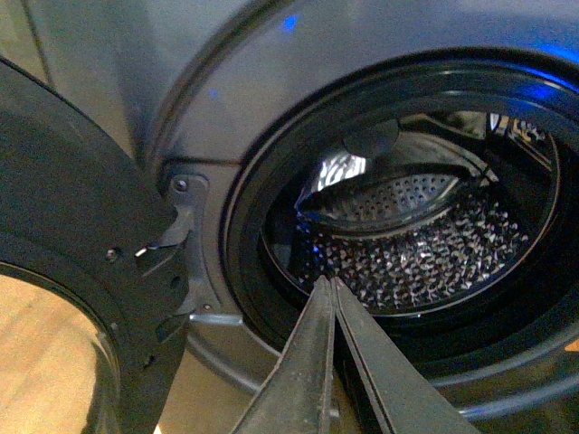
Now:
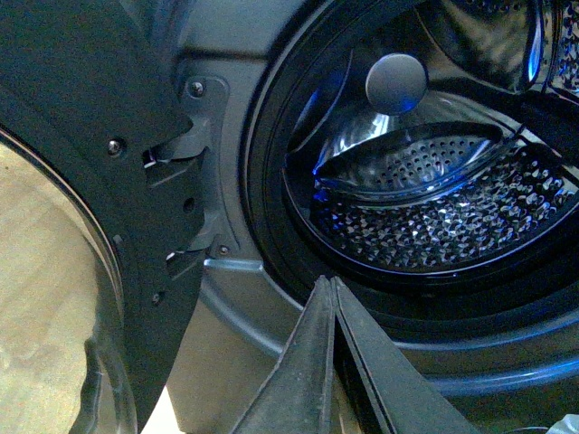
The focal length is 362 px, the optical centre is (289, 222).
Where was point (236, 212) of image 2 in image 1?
[217, 277]
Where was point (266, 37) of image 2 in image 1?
[239, 148]
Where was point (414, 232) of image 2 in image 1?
[389, 264]
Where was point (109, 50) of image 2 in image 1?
[109, 184]
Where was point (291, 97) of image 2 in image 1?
[262, 190]
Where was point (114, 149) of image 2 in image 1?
[111, 255]
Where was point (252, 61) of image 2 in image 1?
[228, 165]
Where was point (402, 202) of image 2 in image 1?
[379, 233]
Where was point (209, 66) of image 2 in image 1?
[192, 168]
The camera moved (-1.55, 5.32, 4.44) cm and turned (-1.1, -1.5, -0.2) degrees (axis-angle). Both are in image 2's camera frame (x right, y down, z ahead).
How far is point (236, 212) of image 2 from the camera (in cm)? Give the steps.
Same point in image 1: (217, 277)
Lens distortion: small
Corrected for the turn = (217, 277) rotated by (1.1, 1.5, 0.2) degrees = (227, 269)
Parallax in y = 269 - 212 = 57 px
Pixels from centre = 269 - 222 = 47 px
Depth = (focal length * move down - pixels from centre * move ahead) / parallax = (362 * 5.32 - 47 * 4.44) / 57 = (1925.84 - 208.68) / 57 = 1717.16 / 57 = 30.1 cm
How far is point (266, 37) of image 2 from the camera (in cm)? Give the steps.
Same point in image 1: (239, 148)
Lens distortion: small
Corrected for the turn = (239, 148) rotated by (1.1, 1.5, 0.2) degrees = (249, 141)
Parallax in y = 141 - 37 = 104 px
Pixels from centre = 141 - 222 = -81 px
Depth = (focal length * move down - pixels from centre * move ahead) / parallax = (362 * 5.32 - (-81) * 4.44) / 104 = (1925.84 - (-359.64)) / 104 = 2285.48 / 104 = 22.0 cm
